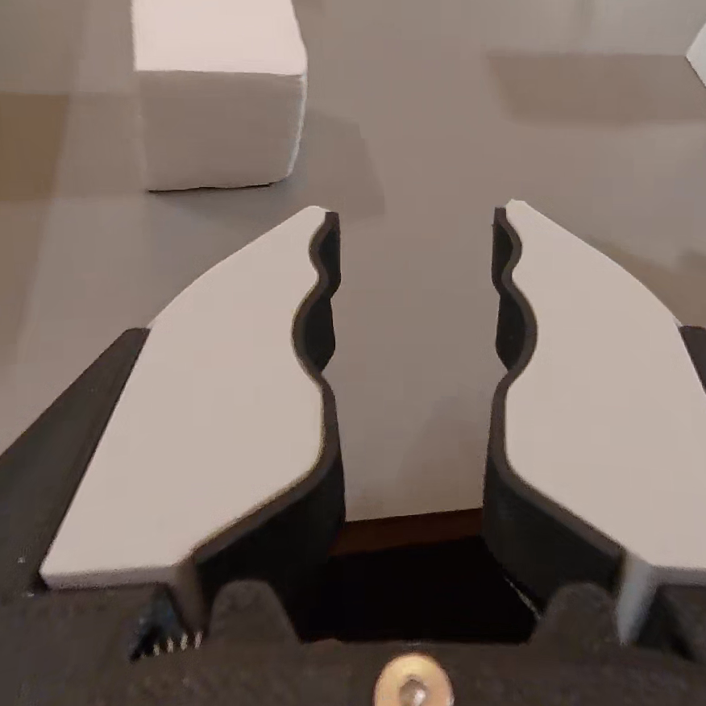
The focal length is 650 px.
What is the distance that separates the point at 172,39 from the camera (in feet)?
0.596

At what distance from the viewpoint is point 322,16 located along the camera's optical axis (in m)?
0.282

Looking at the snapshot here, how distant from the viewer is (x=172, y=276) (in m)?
0.202

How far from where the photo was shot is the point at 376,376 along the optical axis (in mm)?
198

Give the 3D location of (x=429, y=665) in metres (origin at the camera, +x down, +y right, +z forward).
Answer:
(0.024, 0.007, 0.056)

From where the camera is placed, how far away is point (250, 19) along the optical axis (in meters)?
0.193

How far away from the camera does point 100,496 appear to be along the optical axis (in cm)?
7.6

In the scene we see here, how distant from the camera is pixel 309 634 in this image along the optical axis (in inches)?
7.84

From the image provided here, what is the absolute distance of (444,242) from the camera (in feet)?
0.750

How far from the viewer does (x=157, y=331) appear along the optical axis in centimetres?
9.6
